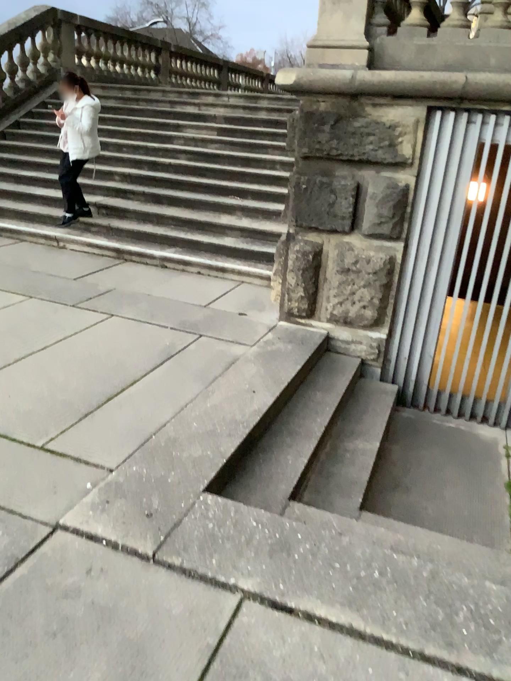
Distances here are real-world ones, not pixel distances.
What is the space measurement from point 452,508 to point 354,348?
1.41 metres

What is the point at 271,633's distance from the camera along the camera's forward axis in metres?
1.74

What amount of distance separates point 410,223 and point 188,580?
2.89m

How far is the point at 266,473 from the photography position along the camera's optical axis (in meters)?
2.74

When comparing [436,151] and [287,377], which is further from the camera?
[436,151]

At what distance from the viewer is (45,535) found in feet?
6.70

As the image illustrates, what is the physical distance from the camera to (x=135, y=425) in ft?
9.23

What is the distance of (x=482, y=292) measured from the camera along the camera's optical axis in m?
3.88

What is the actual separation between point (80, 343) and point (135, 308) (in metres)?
0.81

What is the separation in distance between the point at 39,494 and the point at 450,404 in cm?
306

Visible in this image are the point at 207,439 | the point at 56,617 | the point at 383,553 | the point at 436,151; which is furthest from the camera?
the point at 436,151

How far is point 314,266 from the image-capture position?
164 inches

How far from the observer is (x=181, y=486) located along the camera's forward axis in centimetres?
237

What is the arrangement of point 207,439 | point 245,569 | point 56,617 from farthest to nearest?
point 207,439 > point 245,569 > point 56,617

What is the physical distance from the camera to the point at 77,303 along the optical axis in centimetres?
441

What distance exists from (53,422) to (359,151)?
8.49 feet

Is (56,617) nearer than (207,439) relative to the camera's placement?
Yes

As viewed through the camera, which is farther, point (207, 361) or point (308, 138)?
point (308, 138)

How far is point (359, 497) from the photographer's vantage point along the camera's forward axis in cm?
295

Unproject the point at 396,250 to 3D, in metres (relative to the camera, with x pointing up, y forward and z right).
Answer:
(0.58, 3.94, 0.99)

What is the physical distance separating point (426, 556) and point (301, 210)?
8.52ft

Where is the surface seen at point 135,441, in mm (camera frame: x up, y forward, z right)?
(-514, 2672, -562)

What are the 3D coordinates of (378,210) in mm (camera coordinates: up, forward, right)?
(847, 3887, 850)
